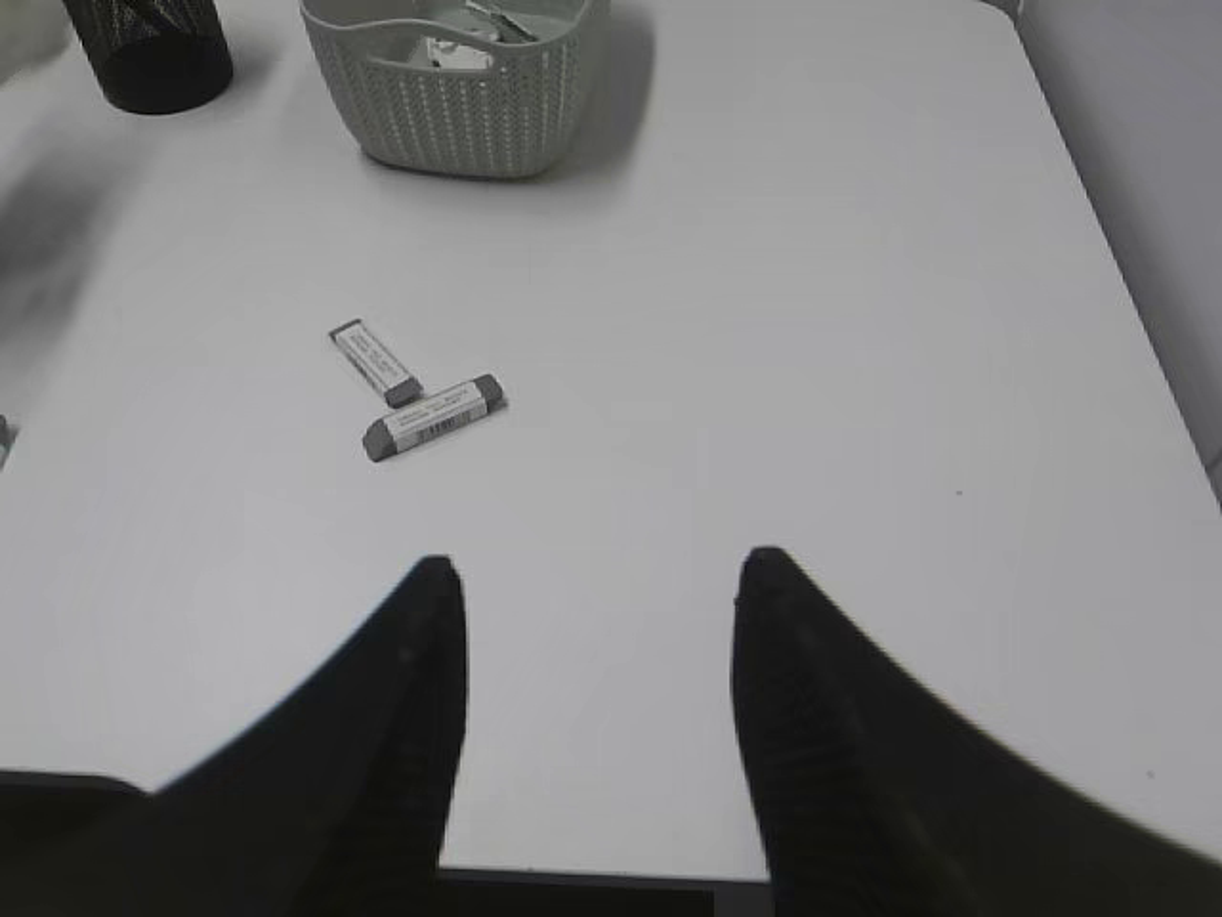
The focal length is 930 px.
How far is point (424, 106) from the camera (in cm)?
48.4
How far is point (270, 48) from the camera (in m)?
0.604
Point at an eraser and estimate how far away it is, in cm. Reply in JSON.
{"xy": [354, 339], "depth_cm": 44.1}
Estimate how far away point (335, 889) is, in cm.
6.6
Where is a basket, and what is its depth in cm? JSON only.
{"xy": [499, 119], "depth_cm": 48.7}
